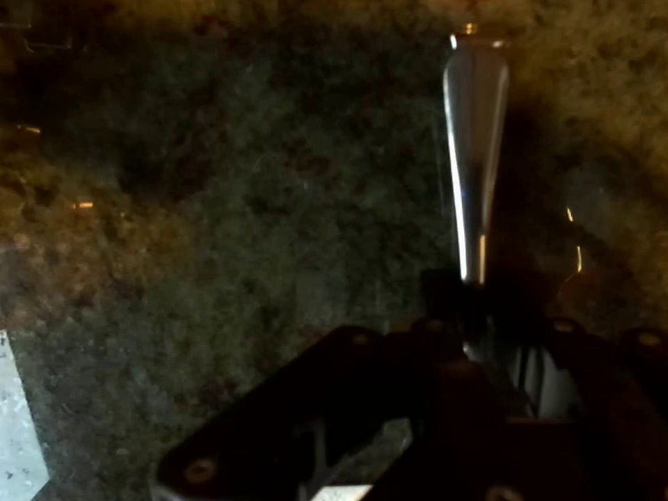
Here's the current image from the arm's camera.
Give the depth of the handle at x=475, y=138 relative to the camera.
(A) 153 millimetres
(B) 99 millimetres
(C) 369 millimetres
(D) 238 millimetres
A
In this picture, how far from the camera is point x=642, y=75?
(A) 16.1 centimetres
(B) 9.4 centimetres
A
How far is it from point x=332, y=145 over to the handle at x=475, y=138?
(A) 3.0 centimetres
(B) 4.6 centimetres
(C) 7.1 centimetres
B
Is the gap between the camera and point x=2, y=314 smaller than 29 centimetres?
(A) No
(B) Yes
B
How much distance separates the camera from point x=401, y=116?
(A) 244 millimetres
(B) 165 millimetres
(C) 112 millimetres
B
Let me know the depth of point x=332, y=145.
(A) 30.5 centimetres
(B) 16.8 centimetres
B
